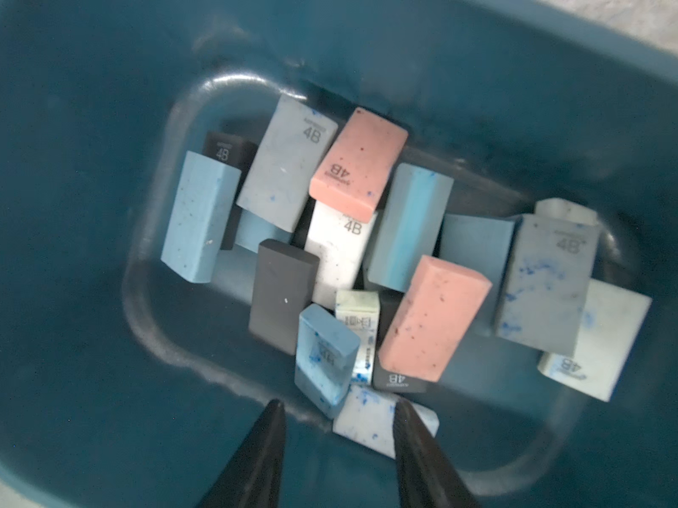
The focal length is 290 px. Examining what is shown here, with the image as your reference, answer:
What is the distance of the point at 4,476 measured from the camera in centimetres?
8.5

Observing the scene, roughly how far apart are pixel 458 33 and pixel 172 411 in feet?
0.53

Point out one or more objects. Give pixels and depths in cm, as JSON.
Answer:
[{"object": "pale blue eraser", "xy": [325, 356], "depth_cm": 11.1}, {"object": "speckled pink eraser", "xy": [436, 316], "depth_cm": 10.4}, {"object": "box", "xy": [62, 219], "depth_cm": 10.6}]

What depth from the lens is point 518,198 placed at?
12.7 cm

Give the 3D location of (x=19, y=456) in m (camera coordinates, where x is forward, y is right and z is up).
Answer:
(0.087, -0.097, -0.058)

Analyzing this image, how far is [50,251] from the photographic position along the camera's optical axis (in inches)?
4.14

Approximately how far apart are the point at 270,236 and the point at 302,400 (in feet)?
0.26

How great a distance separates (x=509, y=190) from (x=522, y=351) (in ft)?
0.23

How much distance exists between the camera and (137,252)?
137mm

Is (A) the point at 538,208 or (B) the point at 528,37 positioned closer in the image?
(B) the point at 528,37

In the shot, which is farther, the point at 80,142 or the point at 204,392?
the point at 204,392

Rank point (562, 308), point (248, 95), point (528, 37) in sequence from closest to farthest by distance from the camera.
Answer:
point (528, 37)
point (562, 308)
point (248, 95)

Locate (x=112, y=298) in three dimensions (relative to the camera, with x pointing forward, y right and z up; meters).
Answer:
(0.133, -0.105, -0.019)

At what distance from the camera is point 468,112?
102mm

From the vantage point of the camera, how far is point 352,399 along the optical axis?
13.2 centimetres

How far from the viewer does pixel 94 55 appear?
0.307 feet

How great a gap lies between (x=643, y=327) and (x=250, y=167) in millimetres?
172

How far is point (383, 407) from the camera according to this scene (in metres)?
0.13
